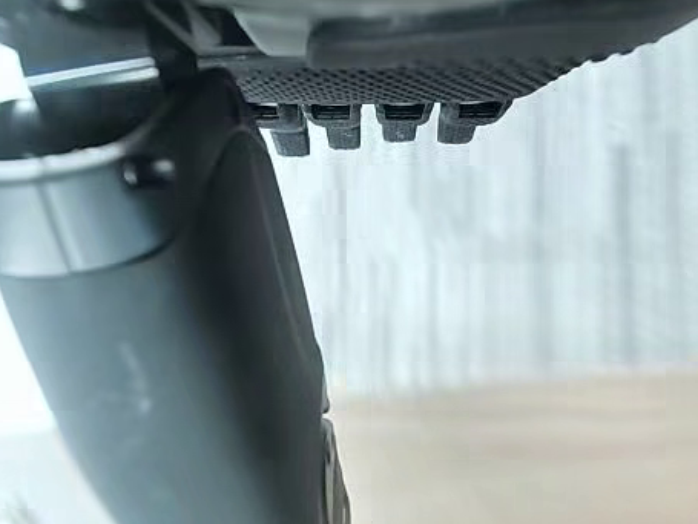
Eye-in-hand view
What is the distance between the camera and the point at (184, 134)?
About 4.4 centimeters.
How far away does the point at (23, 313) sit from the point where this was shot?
About 4.5 centimeters.
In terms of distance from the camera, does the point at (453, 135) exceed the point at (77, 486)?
No.
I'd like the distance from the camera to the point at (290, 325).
About 6.2 centimeters.
